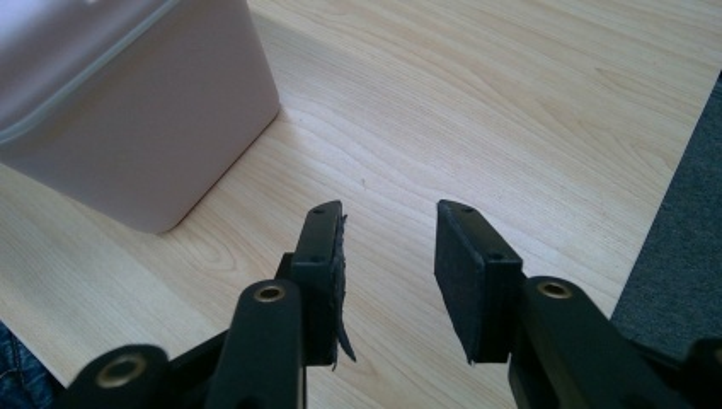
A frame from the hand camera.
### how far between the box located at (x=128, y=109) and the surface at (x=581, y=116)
approximately 30.4 cm

